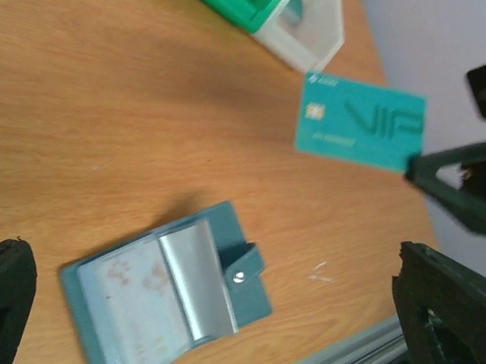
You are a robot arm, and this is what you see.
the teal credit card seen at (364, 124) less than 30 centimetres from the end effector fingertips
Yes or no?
Yes
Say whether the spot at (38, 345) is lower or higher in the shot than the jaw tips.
Lower
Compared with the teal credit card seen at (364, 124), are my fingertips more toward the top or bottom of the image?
Bottom
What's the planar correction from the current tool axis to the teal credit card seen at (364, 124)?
9.3 centimetres right; 3.2 centimetres down
